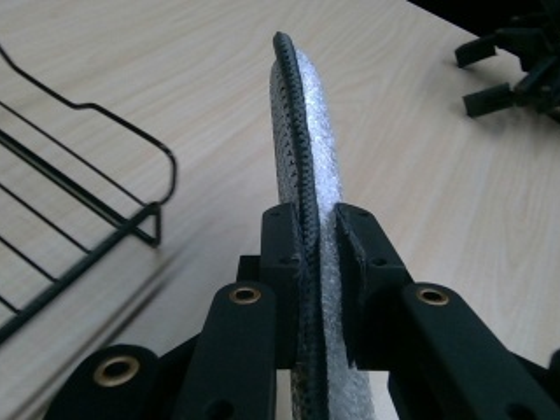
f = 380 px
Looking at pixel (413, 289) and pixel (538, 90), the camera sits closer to pixel (413, 289).
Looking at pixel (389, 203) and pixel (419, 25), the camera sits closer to pixel (389, 203).
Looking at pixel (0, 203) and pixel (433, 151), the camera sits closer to pixel (0, 203).
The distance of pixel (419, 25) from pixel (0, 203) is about 493 mm.
